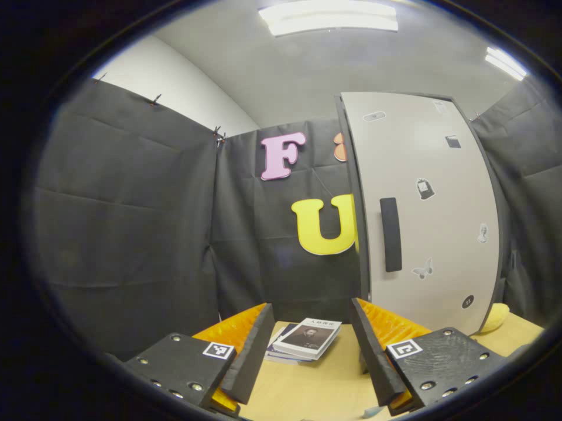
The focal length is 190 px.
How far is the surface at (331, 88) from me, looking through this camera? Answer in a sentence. I'd estimate 71.8cm.
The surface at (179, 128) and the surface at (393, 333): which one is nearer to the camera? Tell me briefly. Looks like the surface at (393, 333).
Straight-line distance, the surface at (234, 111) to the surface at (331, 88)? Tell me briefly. About 48.9cm, straight-line.
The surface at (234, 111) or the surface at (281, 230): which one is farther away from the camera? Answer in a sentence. The surface at (234, 111) is deeper.
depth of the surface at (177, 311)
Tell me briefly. About 26.2cm from the camera.
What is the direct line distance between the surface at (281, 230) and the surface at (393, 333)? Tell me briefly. Best guess: 29.5cm.
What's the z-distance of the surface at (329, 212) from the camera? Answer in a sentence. I'd say 33.5cm.
